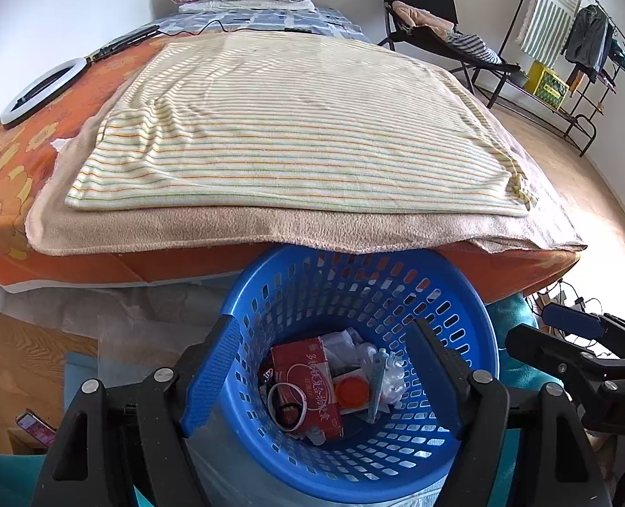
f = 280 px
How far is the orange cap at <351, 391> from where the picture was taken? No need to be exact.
Depth: 33 centimetres.
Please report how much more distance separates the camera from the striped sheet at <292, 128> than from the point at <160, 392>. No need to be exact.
Roughly 17 centimetres.
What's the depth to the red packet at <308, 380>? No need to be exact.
34 centimetres from the camera.
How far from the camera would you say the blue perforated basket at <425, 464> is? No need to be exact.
Around 16 centimetres.
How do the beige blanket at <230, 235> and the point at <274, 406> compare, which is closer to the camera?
The beige blanket at <230, 235> is the nearer one.
